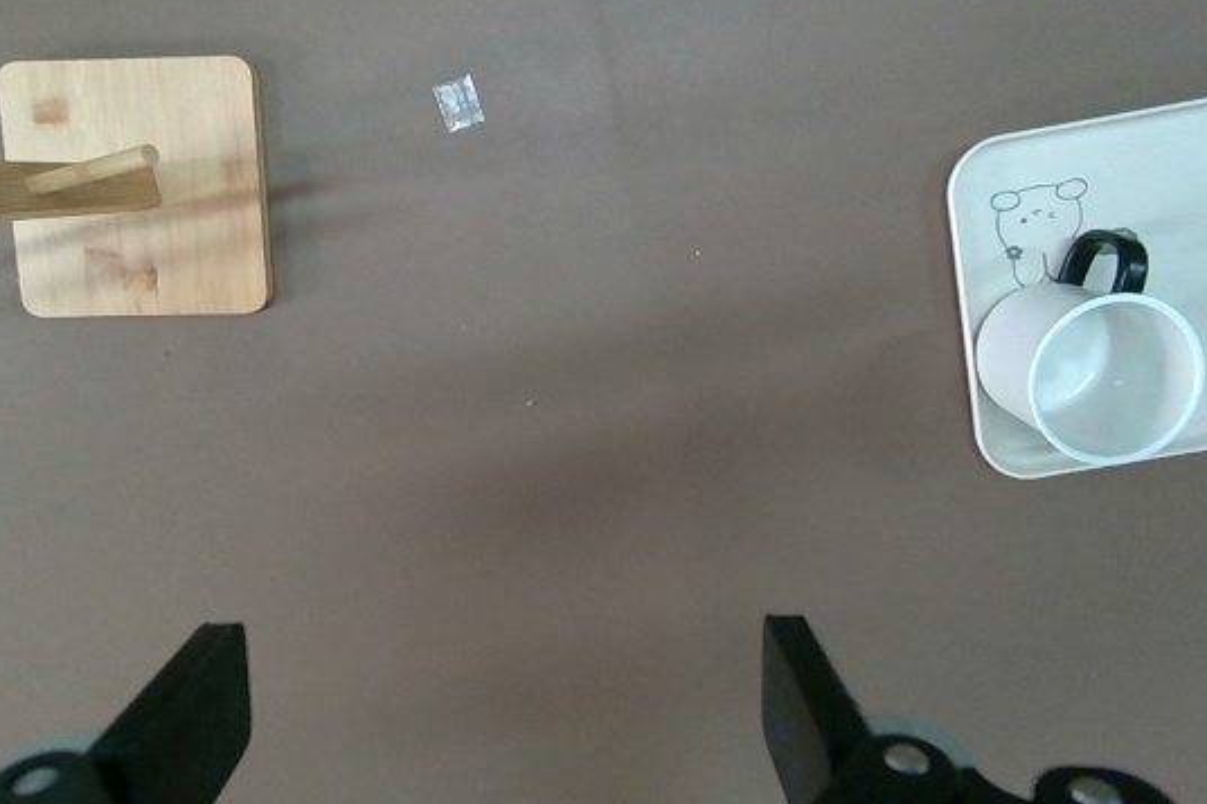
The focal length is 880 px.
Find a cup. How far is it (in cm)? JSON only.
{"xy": [1100, 381], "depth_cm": 55.2}
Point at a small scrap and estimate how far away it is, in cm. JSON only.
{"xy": [458, 100], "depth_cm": 53.7}
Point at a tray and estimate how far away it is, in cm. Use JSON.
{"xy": [1009, 185], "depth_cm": 53.5}
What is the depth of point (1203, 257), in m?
0.54
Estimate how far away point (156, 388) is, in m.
0.57
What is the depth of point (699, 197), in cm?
54.2
